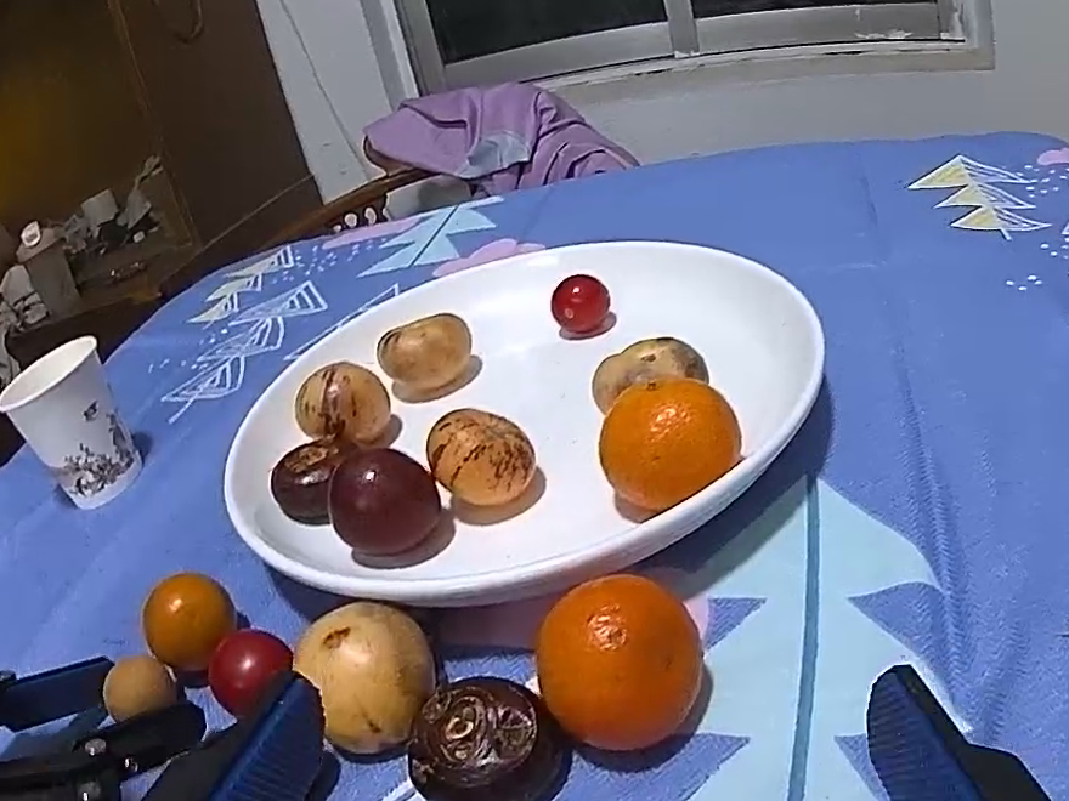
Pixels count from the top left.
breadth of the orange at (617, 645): 0.042 m.
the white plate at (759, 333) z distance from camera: 0.325 m.
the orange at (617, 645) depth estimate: 0.179 m.
